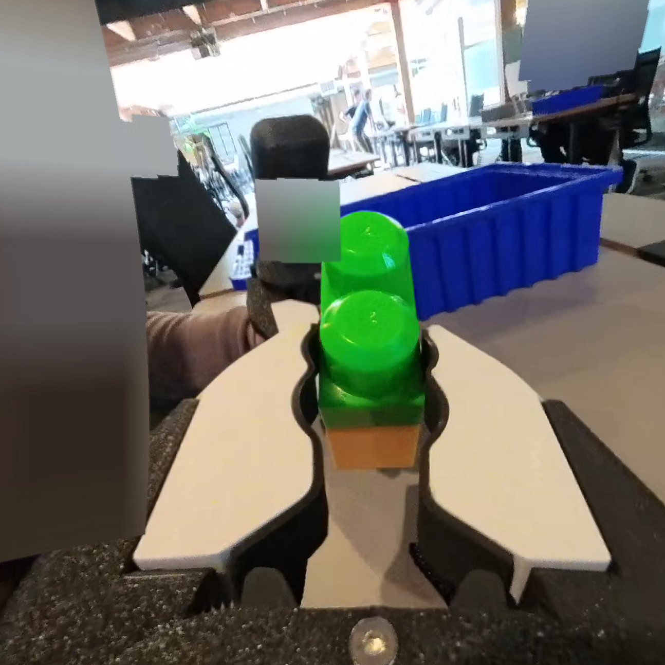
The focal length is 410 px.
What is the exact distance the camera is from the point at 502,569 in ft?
0.189

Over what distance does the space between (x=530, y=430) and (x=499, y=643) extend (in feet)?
0.144

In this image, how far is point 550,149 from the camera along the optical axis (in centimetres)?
335.3

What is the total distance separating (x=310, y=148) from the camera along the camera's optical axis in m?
0.247

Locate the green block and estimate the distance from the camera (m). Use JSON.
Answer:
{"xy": [369, 346], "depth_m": 0.105}

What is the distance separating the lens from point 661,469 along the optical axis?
20.4cm

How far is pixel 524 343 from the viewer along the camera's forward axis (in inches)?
13.90

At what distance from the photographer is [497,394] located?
0.089 m

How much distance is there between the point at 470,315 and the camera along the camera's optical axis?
0.430m

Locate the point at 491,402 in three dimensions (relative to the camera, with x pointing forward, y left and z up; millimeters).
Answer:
(87, -36, -16)

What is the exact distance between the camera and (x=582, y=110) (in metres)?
2.753

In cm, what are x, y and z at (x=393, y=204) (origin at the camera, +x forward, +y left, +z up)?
(64.2, -10.1, 19.2)

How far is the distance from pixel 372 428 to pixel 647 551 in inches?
2.98

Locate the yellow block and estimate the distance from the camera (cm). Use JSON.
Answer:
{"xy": [374, 445], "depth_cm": 13.0}

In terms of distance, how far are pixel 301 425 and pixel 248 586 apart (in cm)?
3.5
